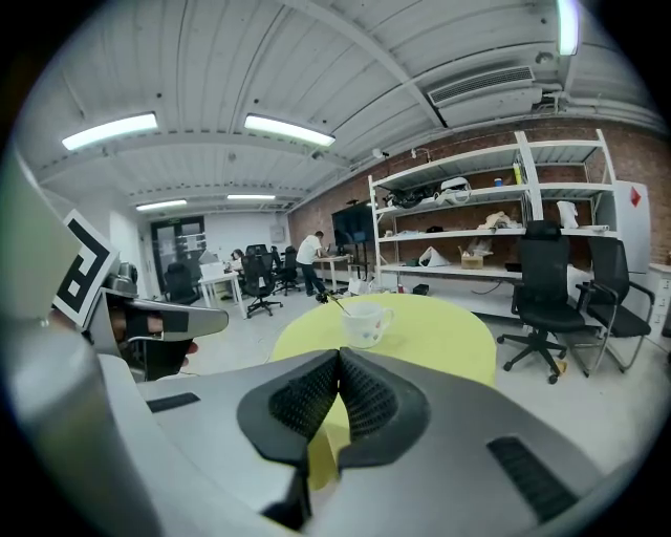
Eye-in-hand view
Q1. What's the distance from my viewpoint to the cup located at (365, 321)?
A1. 37.2 cm.

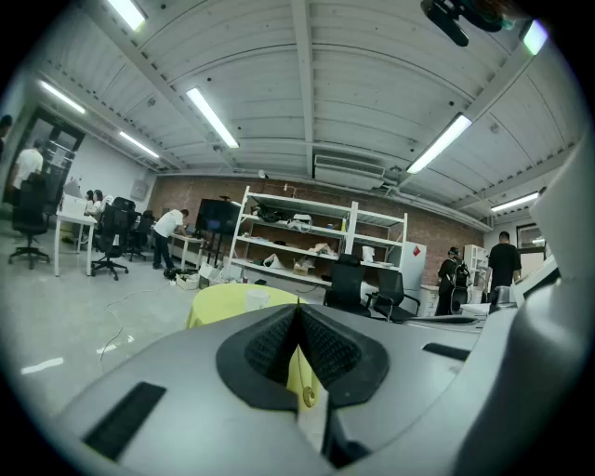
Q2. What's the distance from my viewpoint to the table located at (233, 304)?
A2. 61.8 cm.

